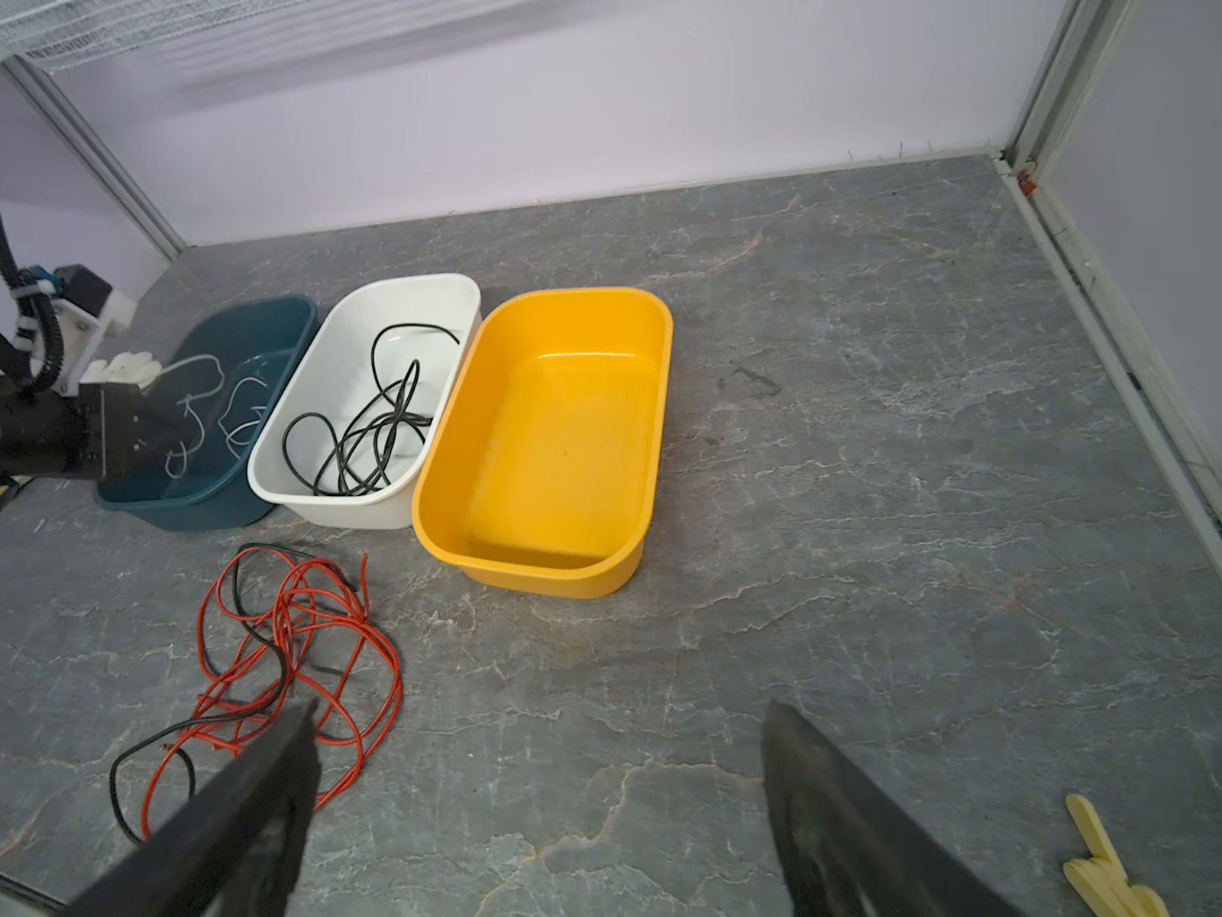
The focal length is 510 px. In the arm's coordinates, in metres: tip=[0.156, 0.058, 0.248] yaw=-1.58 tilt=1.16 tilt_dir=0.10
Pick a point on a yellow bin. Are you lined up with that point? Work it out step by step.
Yellow bin: pixel (532, 501)
Spot straight below the gripper: (642, 832)
Offset right in the picture ≈ -0.058 m
Offset up in the picture ≈ 0.199 m
Picture right, in the arm's axes = (cos(yaw), sin(yaw)) = (cos(-1.58), sin(-1.58)) = (-0.009, -1.000)
Picture up, in the arm's axes = (-sin(yaw), cos(yaw)) = (1.000, -0.009)
Move = offset right * picture right + offset up * picture up = -0.058 * (-0.009, -1.000) + 0.199 * (1.000, -0.009) = (0.200, 0.056) m
New position = tip + move = (0.156, 0.058) + (0.200, 0.056) = (0.356, 0.114) m
Length of the move = sqrt(0.200^2 + 0.056^2) = 0.208 m
Lined up (within 0.02 m)? 0.208 >= 0.02, so no
